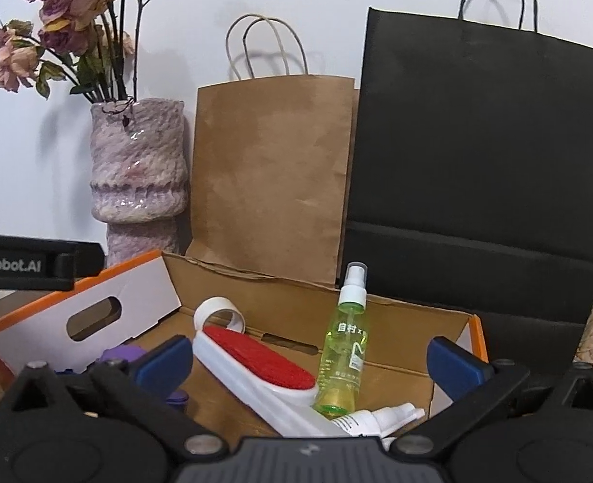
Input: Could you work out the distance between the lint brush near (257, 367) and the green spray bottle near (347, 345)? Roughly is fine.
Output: Roughly 69 millimetres
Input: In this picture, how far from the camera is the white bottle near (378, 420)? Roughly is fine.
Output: Roughly 198 millimetres
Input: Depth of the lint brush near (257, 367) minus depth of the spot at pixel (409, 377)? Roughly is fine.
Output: Roughly -70 millimetres
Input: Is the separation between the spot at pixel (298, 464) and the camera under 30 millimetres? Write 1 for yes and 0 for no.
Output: 0
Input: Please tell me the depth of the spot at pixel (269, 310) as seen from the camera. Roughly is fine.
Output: Roughly 347 millimetres
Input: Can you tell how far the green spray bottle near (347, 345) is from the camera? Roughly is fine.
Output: Roughly 254 millimetres
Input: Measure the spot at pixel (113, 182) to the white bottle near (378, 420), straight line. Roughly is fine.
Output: Roughly 367 millimetres
